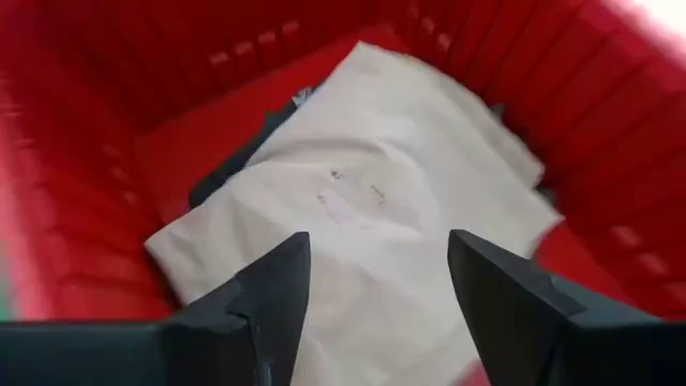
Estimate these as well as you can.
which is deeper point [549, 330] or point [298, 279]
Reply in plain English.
Comparing point [298, 279] and point [549, 330], the more distant object is point [298, 279].
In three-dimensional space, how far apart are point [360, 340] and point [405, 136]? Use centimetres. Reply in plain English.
Between point [360, 340] and point [405, 136], the distance is 16.7cm.
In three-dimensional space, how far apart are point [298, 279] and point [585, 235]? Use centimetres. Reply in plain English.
As the crow flies, point [298, 279] to point [585, 235] is 38.4cm.
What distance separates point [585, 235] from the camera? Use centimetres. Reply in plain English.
Point [585, 235] sits 36.4cm from the camera.
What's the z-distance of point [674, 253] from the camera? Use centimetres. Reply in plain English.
Point [674, 253] appears at a camera distance of 29.5cm.
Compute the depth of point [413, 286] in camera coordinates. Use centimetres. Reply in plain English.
The photo places point [413, 286] at a depth of 27.2cm.
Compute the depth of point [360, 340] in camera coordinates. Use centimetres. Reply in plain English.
From the look of it, point [360, 340] is 27.0cm from the camera.
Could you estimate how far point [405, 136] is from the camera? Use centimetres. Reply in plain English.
Looking through the camera, point [405, 136] is about 28.9cm away.
